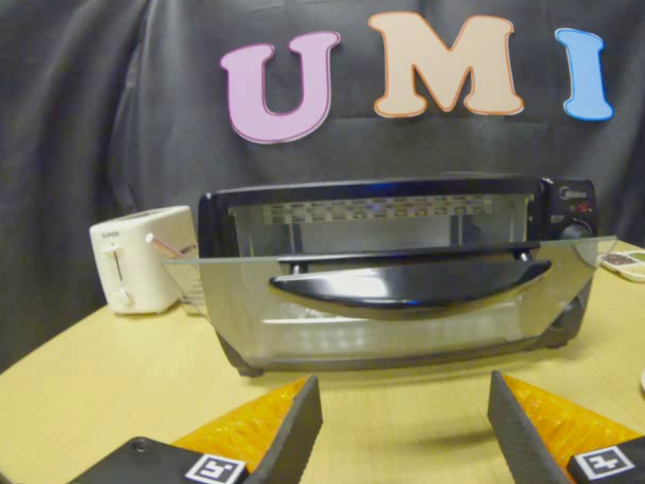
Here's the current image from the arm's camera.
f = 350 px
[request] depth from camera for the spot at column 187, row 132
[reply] The spot at column 187, row 132 lies at roughly 802 millimeters from the camera.
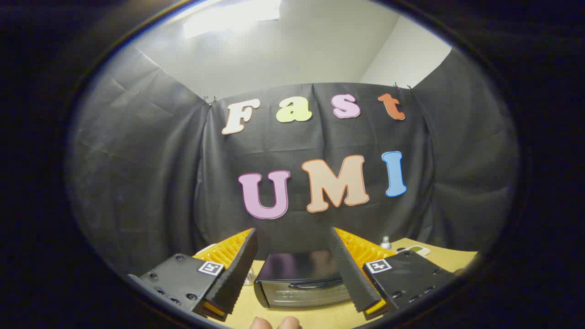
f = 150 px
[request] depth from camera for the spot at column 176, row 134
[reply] The spot at column 176, row 134 lies at roughly 699 millimeters from the camera.
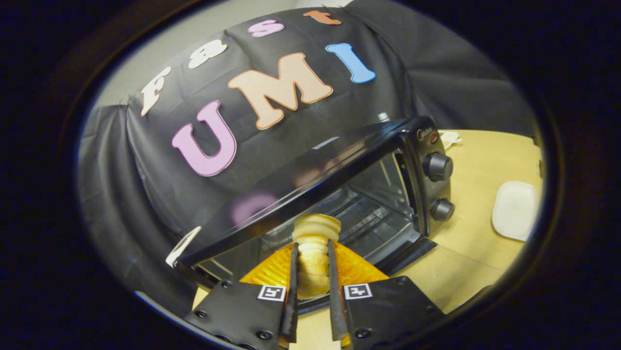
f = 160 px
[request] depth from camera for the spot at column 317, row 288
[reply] The spot at column 317, row 288 lies at roughly 85 millimeters from the camera.
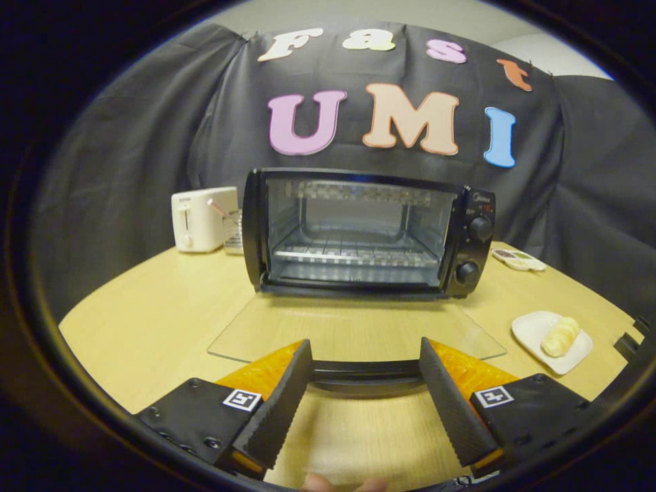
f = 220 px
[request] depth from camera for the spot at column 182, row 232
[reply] The spot at column 182, row 232 lies at roughly 485 millimeters from the camera.
